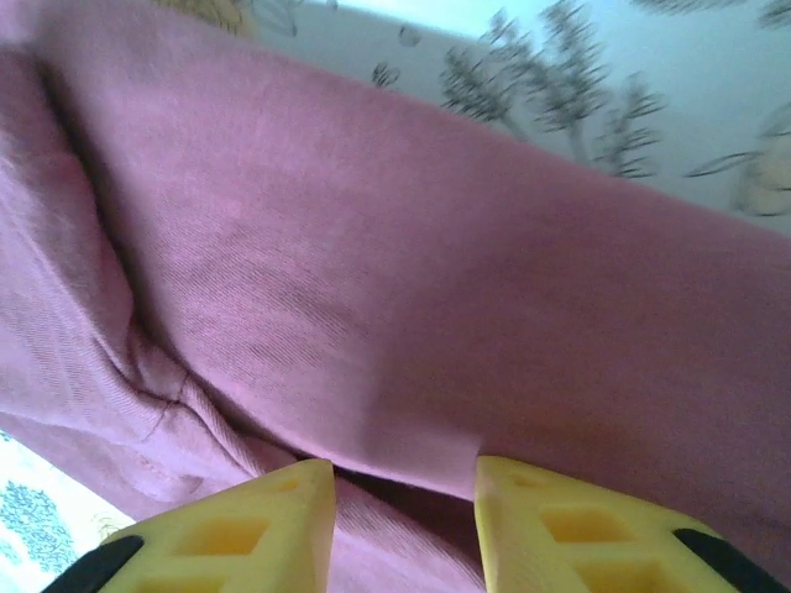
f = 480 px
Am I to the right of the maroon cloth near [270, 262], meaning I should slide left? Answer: Yes.
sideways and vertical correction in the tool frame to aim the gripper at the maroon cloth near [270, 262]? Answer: 2.7 cm left and 3.7 cm up.
